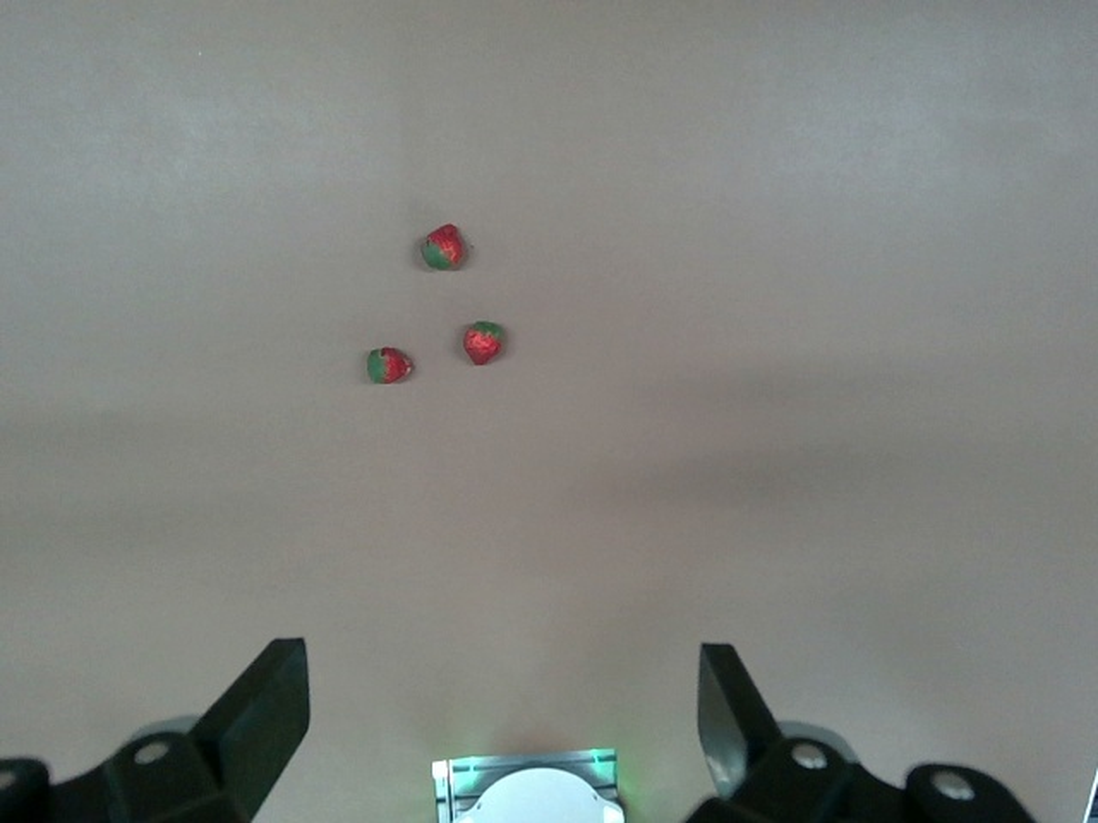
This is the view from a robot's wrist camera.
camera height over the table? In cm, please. 58.2 cm.
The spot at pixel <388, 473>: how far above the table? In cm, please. 0.0 cm.
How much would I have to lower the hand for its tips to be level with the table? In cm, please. 44.0 cm.
